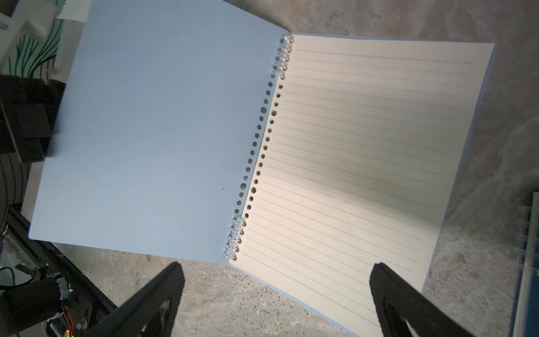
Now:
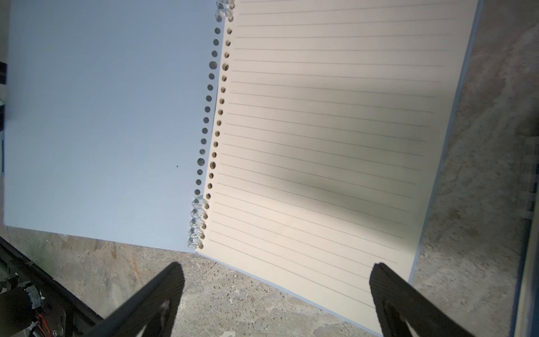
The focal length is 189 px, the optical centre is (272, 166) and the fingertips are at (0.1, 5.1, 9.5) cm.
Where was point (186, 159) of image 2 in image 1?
[232, 178]
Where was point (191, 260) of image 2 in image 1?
[223, 271]
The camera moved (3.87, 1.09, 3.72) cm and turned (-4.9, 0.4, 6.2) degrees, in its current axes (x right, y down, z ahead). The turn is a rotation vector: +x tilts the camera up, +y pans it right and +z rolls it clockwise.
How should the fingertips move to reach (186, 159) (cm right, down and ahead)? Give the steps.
In image 1: (232, 178)
Lens distortion: small
Without the rotation = (232, 178) rotated by (4.9, -0.4, -6.2) degrees = (231, 166)
Parallax in x = 231 - 186 = 45 px
Pixels from centre = 231 - 272 = -41 px
Depth = (focal length * move right - pixels from centre * move ahead) / parallax = (189 * 3.87 - (-41) * 3.72) / 45 = (731.43 - (-152.52)) / 45 = 883.95 / 45 = 19.6 cm
Right of the camera = (x - centre x) * depth / focal length = (186 - 272) * 19.6 / 189 = -8.9 cm
Down from the camera = (y - centre y) * depth / focal length = (159 - 166) * 19.6 / 189 = -0.7 cm
Offset = (right, down, depth) - fingertips = (-8.9, -0.7, 19.6) - (0.1, 5.1, 9.5) = (-9.0, -5.8, 10.1) cm
If I closed now, would that point be between the fingertips? no
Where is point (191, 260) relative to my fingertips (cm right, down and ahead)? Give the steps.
In image 1: (223, 271)
Lens distortion: small
Without the rotation = (223, 271) rotated by (4.9, -0.4, -6.2) degrees = (234, 255)
Parallax in x = 234 - 191 = 43 px
Pixels from centre = 234 - 272 = -38 px
Depth = (focal length * move right - pixels from centre * move ahead) / parallax = (189 * 3.87 - (-38) * 3.72) / 43 = (731.43 - (-141.36)) / 43 = 872.79 / 43 = 20.3 cm
Right of the camera ~ -8.7 cm
Down from the camera ~ 9.4 cm
Offset = (right, down, depth) - fingertips = (-8.7, 9.4, 20.3) - (0.1, 5.1, 9.5) = (-8.8, 4.3, 10.8) cm
If I closed now, would that point be between the fingertips? no
